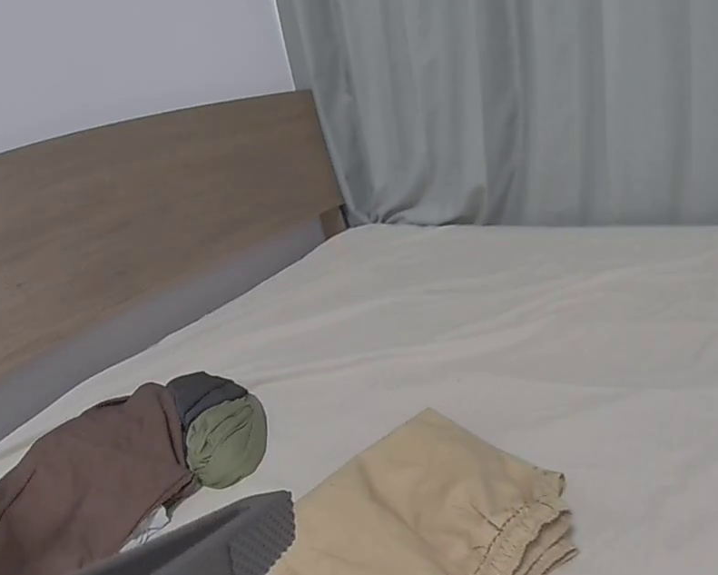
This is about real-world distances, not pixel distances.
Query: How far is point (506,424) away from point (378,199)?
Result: 43.2 in
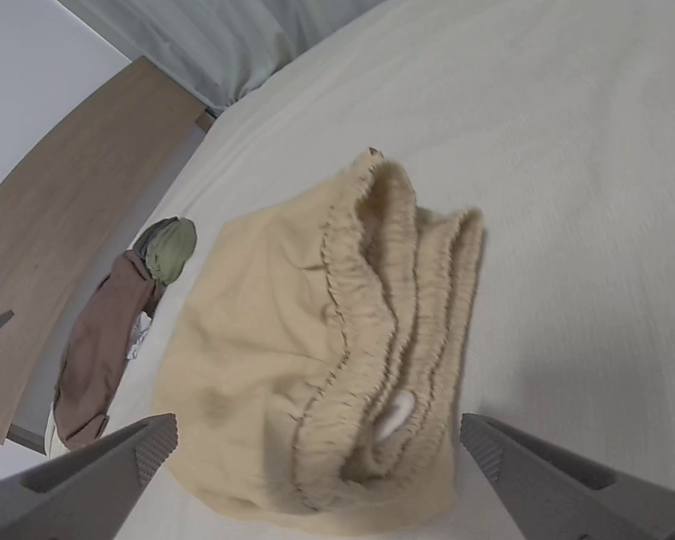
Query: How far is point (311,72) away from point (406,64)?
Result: 16.6 in
